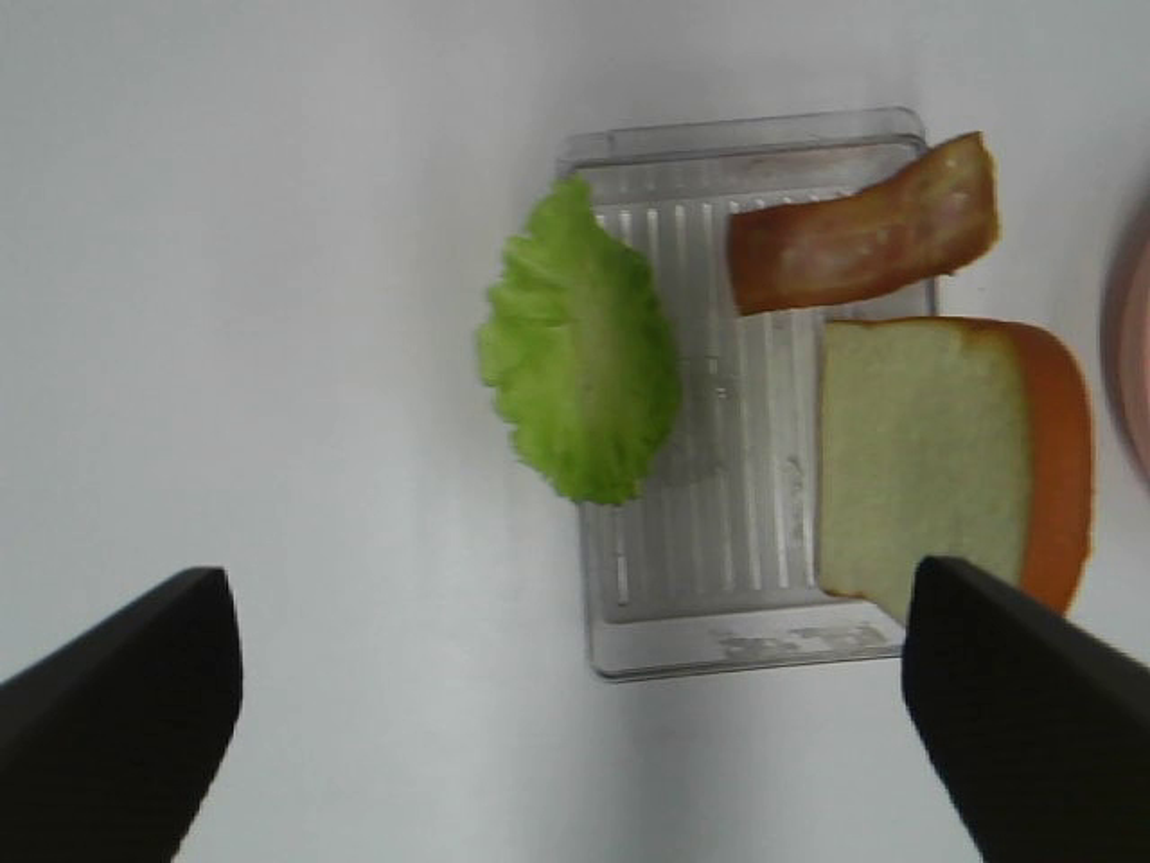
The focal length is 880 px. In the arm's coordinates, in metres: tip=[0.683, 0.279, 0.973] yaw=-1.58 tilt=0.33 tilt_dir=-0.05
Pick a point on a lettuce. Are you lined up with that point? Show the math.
Lettuce: pixel (577, 346)
Spot straight below the gripper: (552, 473)
Offset right in the picture ≈ 0.009 m
Offset up in the picture ≈ 0.042 m
Picture right, in the arm's axes = (cos(yaw), sin(yaw)) = (cos(-1.58), sin(-1.58)) = (-0.009, -1.000)
Picture up, in the arm's axes = (-sin(yaw), cos(yaw)) = (1.000, -0.009)
Move = offset right × picture right + offset up × picture up = 0.009 × (-0.009, -1.000) + 0.042 × (1.000, -0.009) = (0.042, -0.009) m
New position = tip + move = (0.683, 0.279) + (0.042, -0.009) = (0.725, 0.270) m
Distance to move = √(0.042² + (-0.009)²) = 0.043 m
Lined up (within 0.02 m)? 0.043 ≥ 0.02, so no
